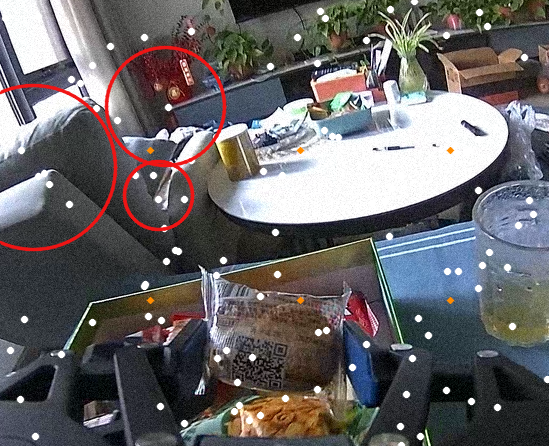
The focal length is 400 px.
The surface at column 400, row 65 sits 1.15 m from the camera.
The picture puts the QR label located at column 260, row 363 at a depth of 0.12 m.
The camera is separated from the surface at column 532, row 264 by 0.20 m.
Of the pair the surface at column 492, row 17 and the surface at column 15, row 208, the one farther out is the surface at column 492, row 17.
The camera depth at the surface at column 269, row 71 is 2.23 m.
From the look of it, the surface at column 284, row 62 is 2.26 m from the camera.
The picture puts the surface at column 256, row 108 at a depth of 2.27 m.
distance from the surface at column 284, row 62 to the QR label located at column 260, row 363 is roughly 2.37 m
